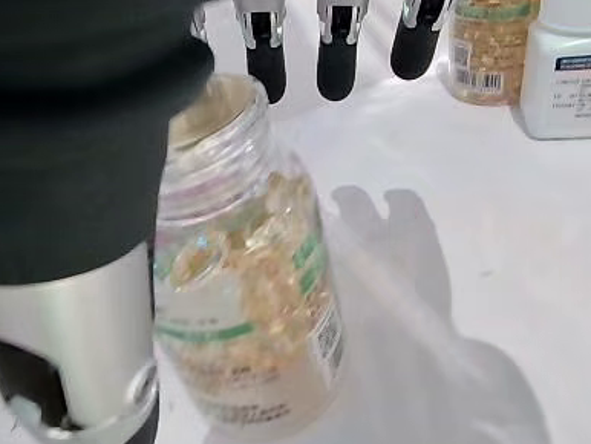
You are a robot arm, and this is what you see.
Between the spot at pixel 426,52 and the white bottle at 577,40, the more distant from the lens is the white bottle at 577,40.
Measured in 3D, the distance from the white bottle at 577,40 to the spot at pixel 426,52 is 4.3 in.
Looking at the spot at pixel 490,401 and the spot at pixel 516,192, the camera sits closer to the spot at pixel 490,401.
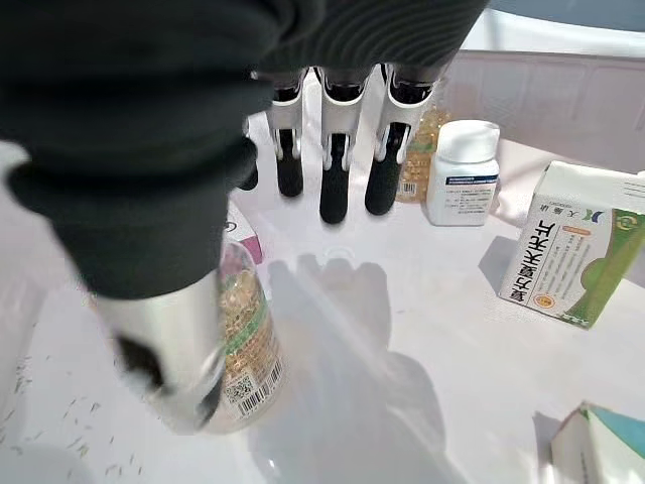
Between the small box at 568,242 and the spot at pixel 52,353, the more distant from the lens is the spot at pixel 52,353.
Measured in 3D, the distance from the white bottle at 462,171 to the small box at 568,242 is 3.5 in.
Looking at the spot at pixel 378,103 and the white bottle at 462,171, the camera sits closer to the white bottle at 462,171.
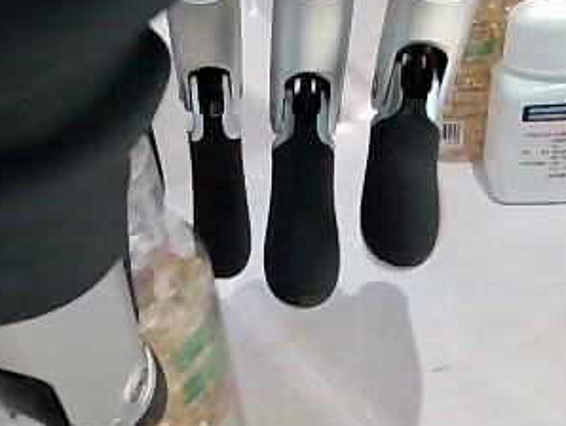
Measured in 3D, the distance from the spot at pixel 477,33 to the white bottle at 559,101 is 1.9 in.
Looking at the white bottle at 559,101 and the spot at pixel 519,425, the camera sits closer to the spot at pixel 519,425.
